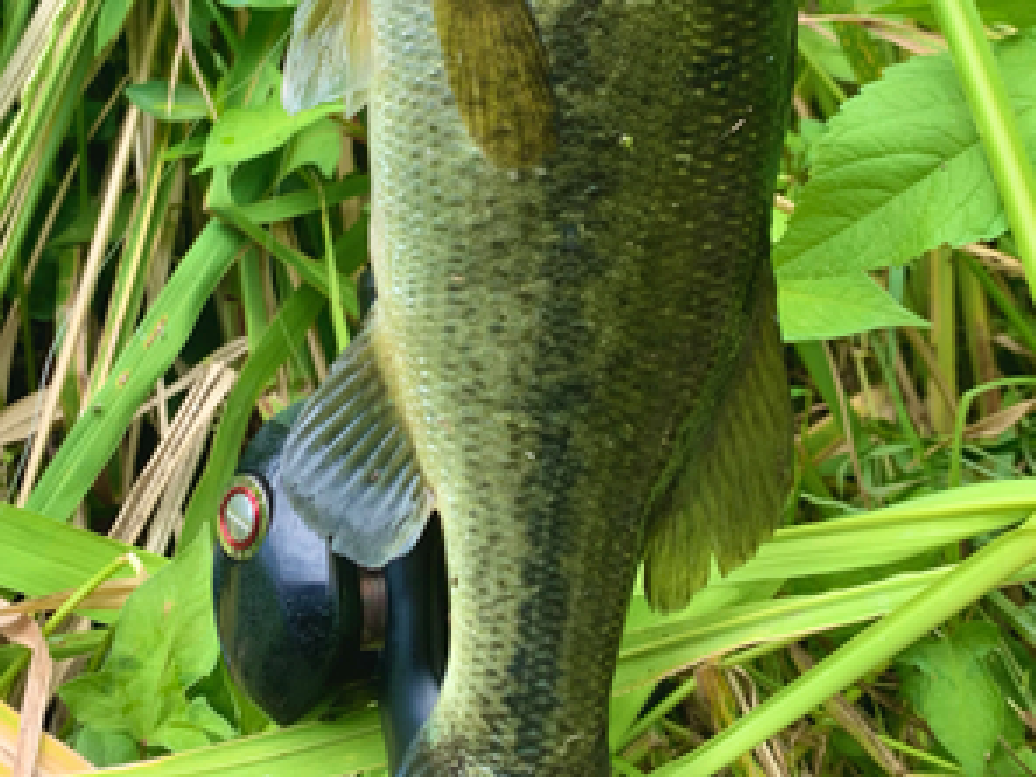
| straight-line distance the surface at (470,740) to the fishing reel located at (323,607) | 4.0 centimetres. |
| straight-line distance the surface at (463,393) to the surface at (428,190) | 4.1 centimetres. |
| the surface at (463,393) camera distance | 40.2 centimetres. |
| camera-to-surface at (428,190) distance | 39.8 centimetres. |
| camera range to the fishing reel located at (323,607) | 40.9 centimetres. |
